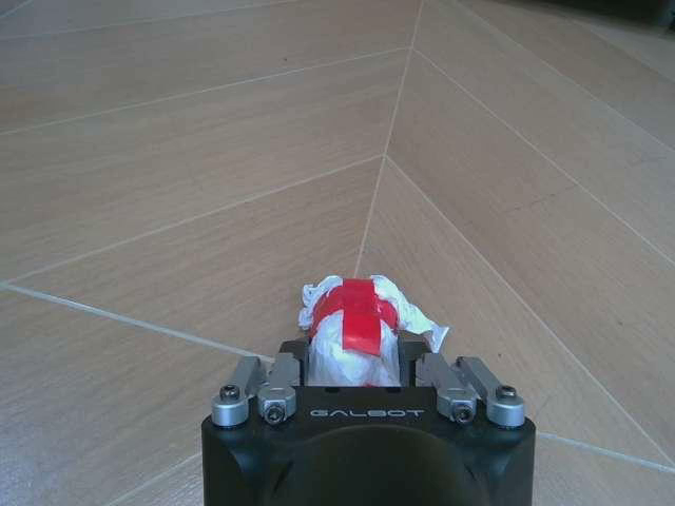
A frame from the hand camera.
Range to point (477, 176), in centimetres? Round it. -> 35 cm
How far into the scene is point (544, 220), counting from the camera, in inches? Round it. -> 13 in
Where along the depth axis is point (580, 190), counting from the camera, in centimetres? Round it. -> 36 cm
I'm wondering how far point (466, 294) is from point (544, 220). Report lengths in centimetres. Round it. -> 11 cm
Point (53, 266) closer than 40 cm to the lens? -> yes
